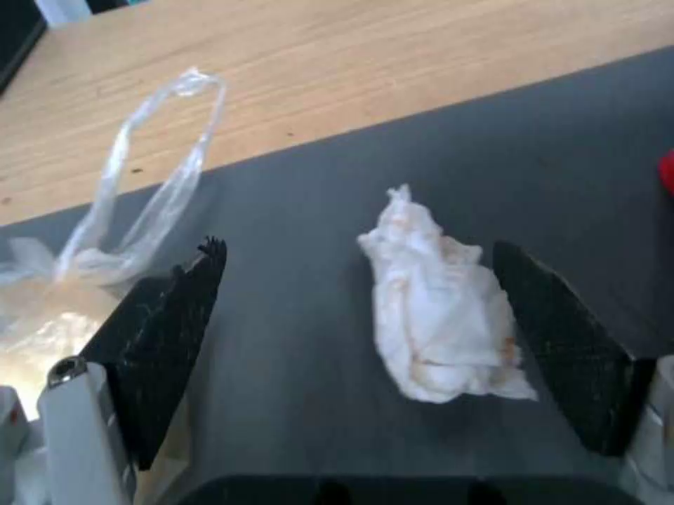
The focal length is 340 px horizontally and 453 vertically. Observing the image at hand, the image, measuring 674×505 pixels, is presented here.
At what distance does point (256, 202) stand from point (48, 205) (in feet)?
0.46

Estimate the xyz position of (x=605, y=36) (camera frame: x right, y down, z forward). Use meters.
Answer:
(0.175, -0.106, 0.223)

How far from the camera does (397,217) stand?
0.14 meters

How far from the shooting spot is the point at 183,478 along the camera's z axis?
0.12 m

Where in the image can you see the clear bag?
(141, 217)

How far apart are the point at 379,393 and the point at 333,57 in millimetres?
191

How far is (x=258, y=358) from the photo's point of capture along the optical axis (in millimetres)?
139

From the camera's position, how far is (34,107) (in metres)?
0.28

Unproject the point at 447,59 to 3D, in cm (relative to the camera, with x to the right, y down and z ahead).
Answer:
(7.3, -9.6, 22.8)

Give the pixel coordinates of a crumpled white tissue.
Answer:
[439, 330]

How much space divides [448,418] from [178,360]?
8.9 cm

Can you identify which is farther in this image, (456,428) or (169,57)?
(169,57)

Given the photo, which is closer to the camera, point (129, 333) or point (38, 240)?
point (129, 333)

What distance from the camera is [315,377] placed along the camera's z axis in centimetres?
13.2

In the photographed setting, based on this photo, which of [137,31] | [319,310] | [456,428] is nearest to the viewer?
[456,428]

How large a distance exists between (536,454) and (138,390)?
0.385ft

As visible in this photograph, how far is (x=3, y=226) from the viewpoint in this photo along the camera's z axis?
204 mm

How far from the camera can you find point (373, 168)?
7.22 inches

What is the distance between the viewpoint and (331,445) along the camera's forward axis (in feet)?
0.39
